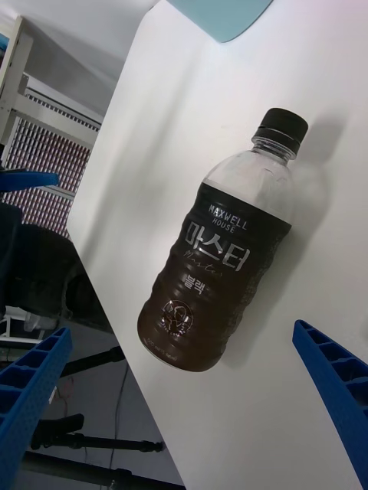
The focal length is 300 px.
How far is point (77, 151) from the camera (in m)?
3.201
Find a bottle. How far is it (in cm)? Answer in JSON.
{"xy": [238, 220], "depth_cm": 18.4}
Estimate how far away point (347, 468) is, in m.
0.152
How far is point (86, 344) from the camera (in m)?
2.692
